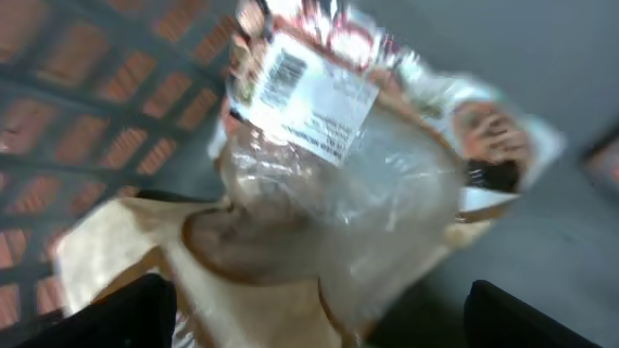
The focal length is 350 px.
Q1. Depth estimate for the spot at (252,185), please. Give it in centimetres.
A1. 16.7 cm

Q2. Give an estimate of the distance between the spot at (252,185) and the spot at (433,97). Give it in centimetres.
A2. 9.2 cm

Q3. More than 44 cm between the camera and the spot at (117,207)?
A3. nope

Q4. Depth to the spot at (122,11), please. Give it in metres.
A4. 0.135 m

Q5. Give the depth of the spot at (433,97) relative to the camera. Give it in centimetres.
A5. 15.3 cm

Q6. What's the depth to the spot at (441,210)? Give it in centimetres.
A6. 14.6 cm

